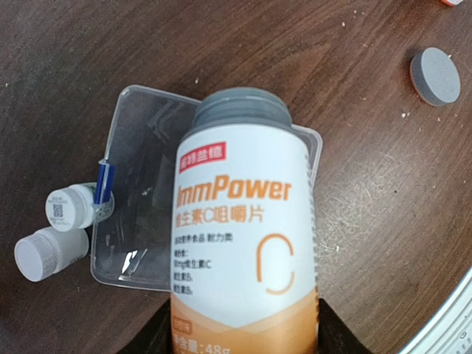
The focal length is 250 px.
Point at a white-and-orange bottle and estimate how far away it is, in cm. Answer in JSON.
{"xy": [245, 295], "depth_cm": 5.9}
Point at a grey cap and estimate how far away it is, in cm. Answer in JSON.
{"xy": [435, 75], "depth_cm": 15.2}
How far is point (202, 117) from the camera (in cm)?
8.6
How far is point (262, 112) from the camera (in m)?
0.084
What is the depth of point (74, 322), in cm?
17.5
